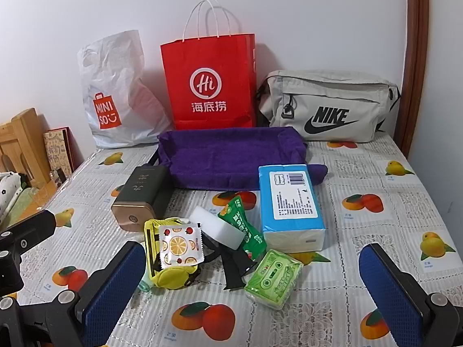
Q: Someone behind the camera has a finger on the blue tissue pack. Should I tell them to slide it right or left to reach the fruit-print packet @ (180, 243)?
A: Left
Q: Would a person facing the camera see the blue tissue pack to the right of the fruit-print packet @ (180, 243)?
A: No
